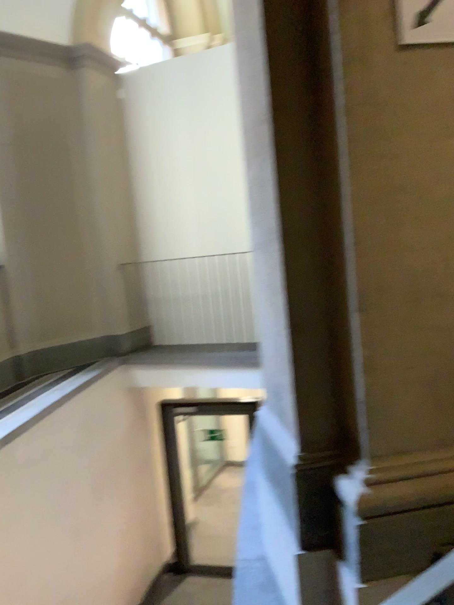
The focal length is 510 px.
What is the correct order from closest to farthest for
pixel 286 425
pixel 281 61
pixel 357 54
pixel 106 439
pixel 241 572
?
pixel 357 54 < pixel 281 61 < pixel 286 425 < pixel 241 572 < pixel 106 439

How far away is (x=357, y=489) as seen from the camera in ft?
5.36

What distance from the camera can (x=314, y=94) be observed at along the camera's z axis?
173cm

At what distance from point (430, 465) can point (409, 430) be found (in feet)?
0.43

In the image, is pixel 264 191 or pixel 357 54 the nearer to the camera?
pixel 357 54

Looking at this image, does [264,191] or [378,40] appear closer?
[378,40]

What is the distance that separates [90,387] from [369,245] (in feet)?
11.6

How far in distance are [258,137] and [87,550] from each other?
13.5 feet

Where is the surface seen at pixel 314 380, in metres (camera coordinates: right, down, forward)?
(0.31, 0.29, 1.84)

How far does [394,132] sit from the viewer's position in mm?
1614

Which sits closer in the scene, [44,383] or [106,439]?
[44,383]

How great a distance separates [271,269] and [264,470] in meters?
0.86

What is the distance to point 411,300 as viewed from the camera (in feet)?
5.48

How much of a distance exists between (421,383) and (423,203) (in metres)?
0.60

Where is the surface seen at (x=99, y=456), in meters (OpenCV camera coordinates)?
(-1.21, 1.47, 4.77)

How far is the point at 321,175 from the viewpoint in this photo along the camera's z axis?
1754 millimetres

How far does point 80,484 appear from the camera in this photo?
14.3 ft

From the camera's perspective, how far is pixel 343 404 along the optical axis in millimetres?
1799

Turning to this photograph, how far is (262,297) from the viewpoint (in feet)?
6.72

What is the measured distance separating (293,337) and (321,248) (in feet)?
1.09

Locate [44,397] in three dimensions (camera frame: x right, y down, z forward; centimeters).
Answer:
(-145, 76, 400)

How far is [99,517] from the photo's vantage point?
188 inches

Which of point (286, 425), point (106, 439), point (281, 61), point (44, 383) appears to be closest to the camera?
point (281, 61)
